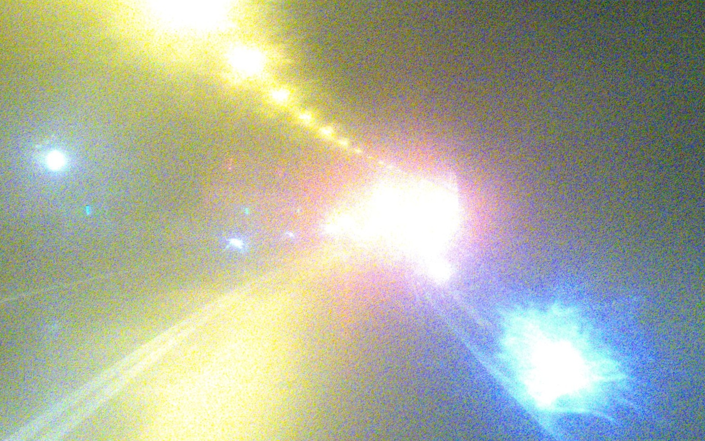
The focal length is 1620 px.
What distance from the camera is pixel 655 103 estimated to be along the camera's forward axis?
57.4ft

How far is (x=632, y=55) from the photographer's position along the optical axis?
727 inches

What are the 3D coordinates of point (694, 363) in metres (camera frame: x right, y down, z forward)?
(3.03, 1.26, 14.39)

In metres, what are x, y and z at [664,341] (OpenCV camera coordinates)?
(3.07, 1.18, 16.01)

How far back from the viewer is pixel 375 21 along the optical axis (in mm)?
30990

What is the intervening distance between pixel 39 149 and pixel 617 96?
27.5 metres

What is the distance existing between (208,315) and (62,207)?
2285 centimetres

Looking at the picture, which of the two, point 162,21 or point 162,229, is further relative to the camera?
point 162,229

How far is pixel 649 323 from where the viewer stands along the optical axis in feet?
55.5

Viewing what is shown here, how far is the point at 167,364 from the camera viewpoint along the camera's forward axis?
52.0 feet

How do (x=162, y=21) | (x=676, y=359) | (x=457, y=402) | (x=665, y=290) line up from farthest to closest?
(x=162, y=21), (x=665, y=290), (x=676, y=359), (x=457, y=402)

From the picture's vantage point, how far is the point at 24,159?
44.7 m

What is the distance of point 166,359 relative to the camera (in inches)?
641

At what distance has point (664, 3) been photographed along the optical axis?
15.9m

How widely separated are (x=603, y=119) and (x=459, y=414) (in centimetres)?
932

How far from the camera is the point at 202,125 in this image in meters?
66.3

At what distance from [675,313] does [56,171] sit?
1226 inches

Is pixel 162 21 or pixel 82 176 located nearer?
pixel 162 21

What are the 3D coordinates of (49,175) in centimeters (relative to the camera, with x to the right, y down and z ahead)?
(-840, -123, 4491)

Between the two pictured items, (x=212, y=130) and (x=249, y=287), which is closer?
(x=249, y=287)

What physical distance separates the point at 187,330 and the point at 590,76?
21.6ft

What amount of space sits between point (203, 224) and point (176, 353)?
4852cm

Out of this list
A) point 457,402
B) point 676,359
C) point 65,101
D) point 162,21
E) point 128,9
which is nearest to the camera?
point 457,402
